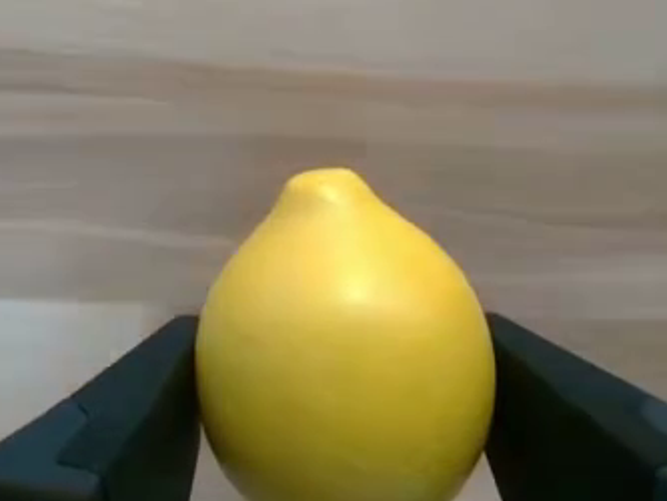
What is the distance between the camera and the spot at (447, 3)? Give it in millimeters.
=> 137 mm
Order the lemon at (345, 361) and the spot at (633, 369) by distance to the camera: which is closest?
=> the lemon at (345, 361)
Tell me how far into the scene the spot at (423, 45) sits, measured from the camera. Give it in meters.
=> 0.138 m
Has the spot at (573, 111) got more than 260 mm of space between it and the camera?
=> no
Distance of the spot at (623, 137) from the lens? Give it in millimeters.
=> 143 mm
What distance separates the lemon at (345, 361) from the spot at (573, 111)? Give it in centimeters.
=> 9.0 cm
